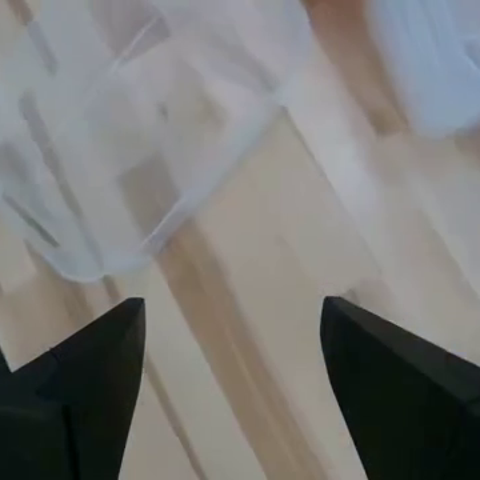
How much more forward travel do the fingers need to be level with the loose basket near 111,148? (Unit: cm) About 23.8 centimeters
How far left/right must the TCP travel to sit in line with the loose basket near 111,148? (Unit: cm) 7.3 centimeters left
